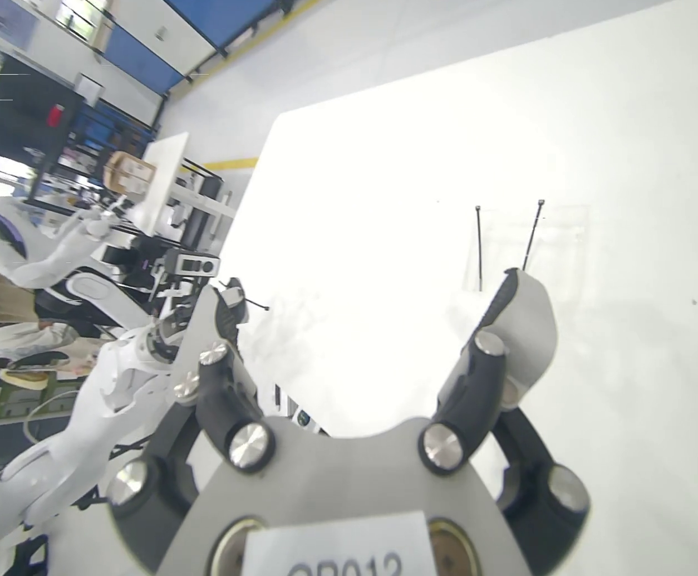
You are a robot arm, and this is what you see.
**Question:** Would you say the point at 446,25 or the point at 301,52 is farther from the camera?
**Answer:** The point at 301,52.

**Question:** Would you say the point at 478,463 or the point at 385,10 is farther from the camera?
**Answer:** The point at 385,10.

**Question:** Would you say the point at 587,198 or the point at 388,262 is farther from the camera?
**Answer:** The point at 388,262.

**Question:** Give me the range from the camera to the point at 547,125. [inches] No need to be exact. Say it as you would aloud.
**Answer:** Eleven inches.

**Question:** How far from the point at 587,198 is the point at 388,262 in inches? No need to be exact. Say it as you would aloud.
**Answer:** Nine inches.

